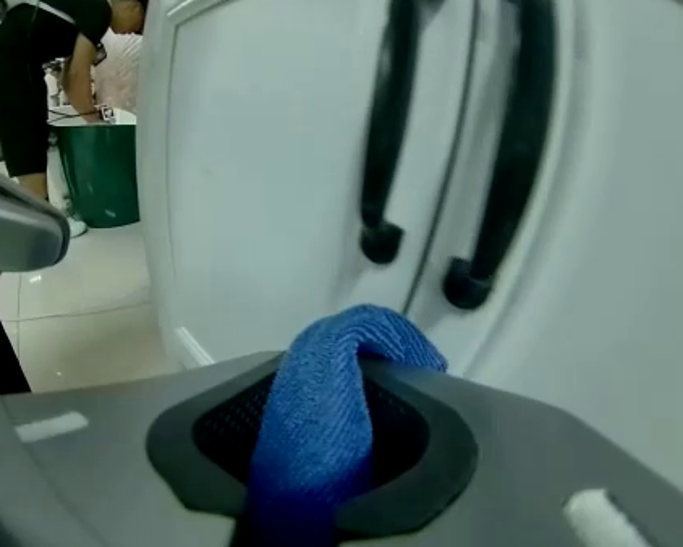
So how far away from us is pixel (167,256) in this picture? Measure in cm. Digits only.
24.3

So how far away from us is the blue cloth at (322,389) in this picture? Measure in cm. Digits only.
6.9

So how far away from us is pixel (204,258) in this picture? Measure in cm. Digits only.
19.5

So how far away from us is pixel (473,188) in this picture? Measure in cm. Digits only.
7.5

